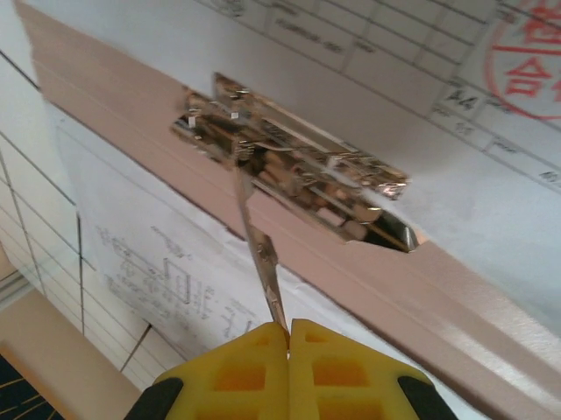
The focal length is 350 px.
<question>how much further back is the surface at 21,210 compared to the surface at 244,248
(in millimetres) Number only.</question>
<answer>218</answer>
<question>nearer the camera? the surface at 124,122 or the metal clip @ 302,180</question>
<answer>metal clip @ 302,180</answer>
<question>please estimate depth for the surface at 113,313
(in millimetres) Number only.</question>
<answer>410</answer>
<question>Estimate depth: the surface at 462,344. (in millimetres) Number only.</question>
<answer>120</answer>
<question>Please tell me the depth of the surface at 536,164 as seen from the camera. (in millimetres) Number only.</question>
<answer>77</answer>
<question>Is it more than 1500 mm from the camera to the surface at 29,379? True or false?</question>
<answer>false</answer>
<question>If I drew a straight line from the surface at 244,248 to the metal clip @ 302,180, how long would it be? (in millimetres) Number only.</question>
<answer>60</answer>
